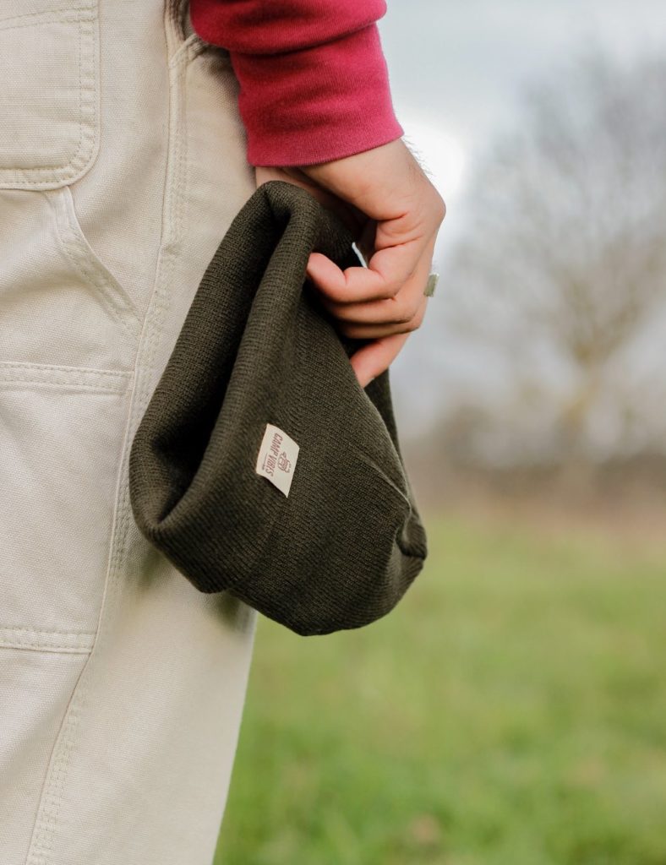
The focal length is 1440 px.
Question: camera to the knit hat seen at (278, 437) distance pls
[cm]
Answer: 75.5

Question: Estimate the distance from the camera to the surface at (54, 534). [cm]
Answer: 76.2

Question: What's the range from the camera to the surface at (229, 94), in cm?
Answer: 81.2

